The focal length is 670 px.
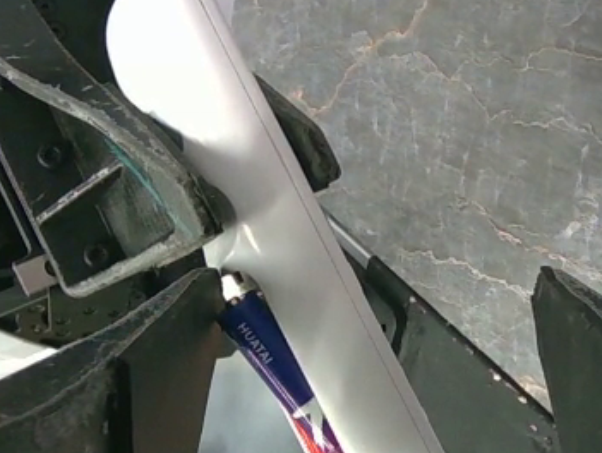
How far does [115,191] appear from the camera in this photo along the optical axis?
17.8 cm

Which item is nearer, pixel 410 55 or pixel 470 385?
pixel 470 385

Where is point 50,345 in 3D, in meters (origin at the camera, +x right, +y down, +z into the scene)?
(-0.123, 0.059, 0.354)

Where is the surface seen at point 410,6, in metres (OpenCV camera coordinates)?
(0.065, -0.130, 0.385)

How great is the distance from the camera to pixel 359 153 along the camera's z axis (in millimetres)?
439

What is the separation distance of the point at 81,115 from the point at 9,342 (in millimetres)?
224

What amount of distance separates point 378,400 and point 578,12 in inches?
8.66

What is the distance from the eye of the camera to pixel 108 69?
205 millimetres

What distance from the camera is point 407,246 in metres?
0.398

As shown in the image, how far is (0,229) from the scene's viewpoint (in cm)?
28.3

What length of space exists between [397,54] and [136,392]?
0.334m

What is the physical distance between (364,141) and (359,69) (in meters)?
0.048

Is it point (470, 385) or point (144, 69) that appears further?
point (470, 385)

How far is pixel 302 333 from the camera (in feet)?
0.466

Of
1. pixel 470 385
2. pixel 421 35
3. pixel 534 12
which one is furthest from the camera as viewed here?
pixel 421 35

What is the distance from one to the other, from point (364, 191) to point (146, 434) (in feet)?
1.116

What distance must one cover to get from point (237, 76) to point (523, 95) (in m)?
0.211

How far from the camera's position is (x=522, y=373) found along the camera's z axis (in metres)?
0.321

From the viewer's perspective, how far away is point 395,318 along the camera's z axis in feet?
1.297

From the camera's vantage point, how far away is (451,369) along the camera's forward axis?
36.4cm

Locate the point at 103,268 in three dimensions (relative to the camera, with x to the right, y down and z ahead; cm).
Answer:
(-5.3, 1.1, 19.2)

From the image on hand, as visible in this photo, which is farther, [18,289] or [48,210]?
[18,289]

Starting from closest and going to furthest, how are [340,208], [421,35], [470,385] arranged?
[470,385] → [421,35] → [340,208]
